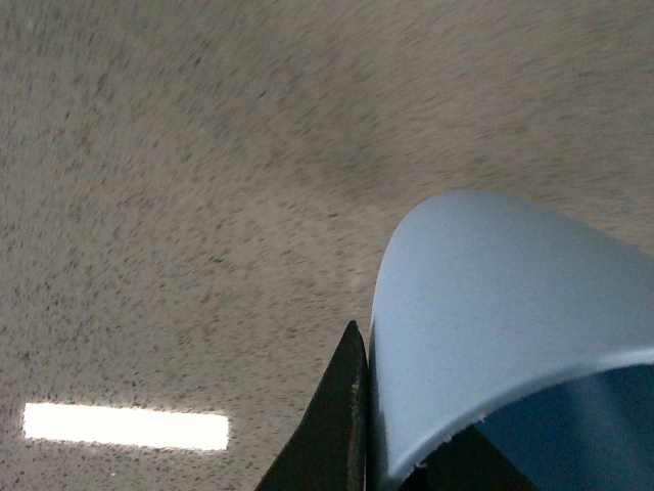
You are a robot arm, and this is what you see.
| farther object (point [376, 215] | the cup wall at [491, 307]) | point [376, 215] |
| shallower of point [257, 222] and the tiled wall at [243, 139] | not in frame |
